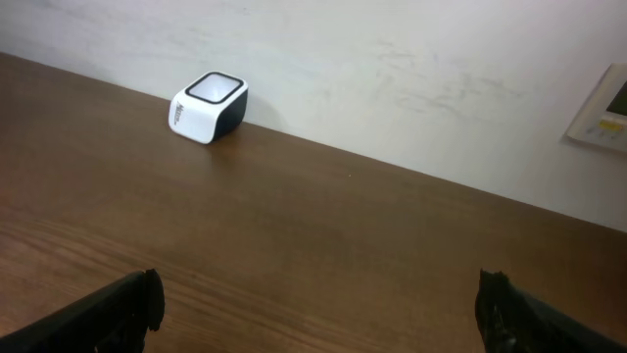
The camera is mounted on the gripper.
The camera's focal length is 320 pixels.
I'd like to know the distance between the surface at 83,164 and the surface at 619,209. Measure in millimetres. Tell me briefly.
I'd say 882 mm.
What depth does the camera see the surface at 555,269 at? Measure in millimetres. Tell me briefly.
It's about 442 mm away.
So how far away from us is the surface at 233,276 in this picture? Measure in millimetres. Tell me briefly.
The camera is 307 mm from the surface at 233,276.
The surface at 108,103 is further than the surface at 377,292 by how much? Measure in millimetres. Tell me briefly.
245 mm, approximately.
